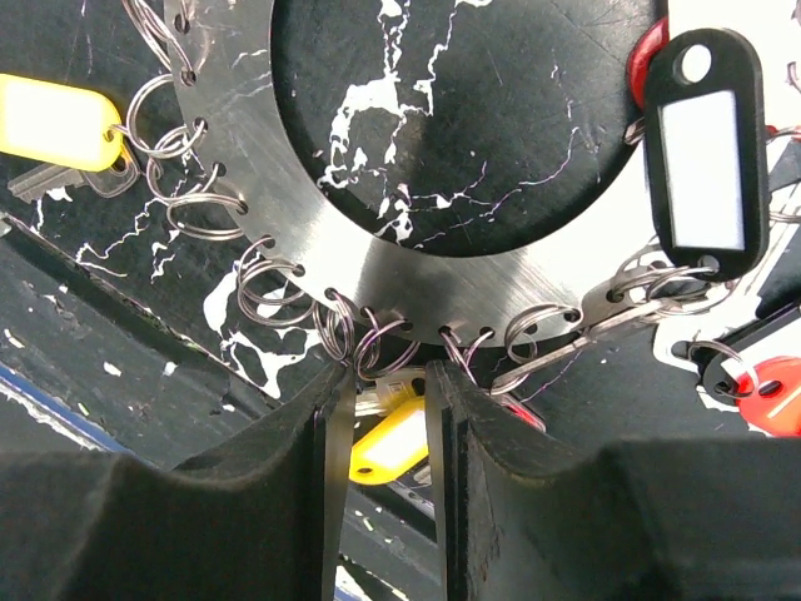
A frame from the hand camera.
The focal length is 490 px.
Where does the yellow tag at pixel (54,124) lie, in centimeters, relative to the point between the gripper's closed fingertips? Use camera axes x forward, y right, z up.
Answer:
(-1.0, -9.1, 6.9)
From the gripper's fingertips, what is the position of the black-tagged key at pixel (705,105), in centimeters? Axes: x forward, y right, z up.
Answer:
(-5.4, 6.8, 5.6)
